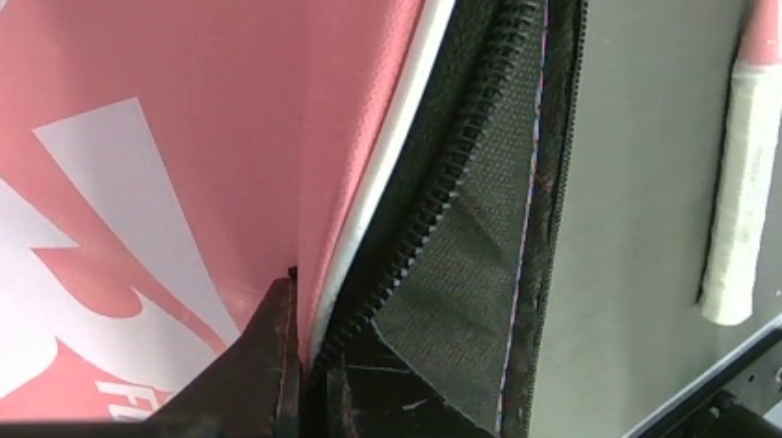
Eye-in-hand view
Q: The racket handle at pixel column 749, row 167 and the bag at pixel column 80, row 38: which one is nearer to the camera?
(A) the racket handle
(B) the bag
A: (B)
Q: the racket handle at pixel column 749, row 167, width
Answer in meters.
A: 0.025 metres.
